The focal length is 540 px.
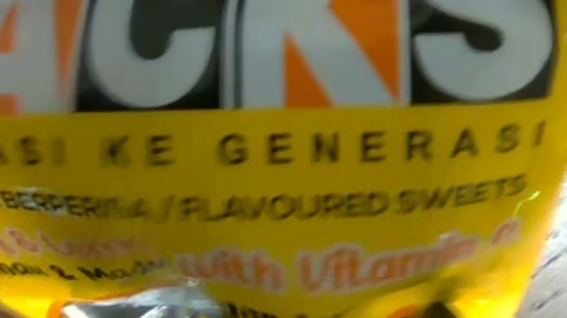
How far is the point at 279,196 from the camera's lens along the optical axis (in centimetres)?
6.6

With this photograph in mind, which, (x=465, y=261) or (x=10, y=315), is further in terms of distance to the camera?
(x=10, y=315)

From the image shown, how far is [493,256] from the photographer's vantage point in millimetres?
74

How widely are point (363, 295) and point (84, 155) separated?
41mm

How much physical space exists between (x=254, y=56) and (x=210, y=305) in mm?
39

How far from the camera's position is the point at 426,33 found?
0.06 meters

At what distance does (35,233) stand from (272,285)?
3.4cm

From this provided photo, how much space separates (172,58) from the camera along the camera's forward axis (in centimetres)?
6.2

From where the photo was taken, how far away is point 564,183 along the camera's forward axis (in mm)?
80

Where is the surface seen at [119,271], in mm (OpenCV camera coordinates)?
(-23, 16, 77)

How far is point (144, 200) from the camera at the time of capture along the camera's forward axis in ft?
0.22

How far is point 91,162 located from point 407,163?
0.04 meters

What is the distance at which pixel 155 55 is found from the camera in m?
0.06

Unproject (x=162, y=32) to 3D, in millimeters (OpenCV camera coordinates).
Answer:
(-14, -14, 62)

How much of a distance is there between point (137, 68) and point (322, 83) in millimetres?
21

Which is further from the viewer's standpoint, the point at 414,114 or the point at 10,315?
the point at 10,315

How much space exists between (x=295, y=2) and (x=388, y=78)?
13 mm

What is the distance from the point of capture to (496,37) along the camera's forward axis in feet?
0.19

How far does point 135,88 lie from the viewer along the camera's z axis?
0.06 metres

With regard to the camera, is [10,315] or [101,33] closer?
[101,33]

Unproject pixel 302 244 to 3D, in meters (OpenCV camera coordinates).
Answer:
(0.003, 0.011, 0.069)
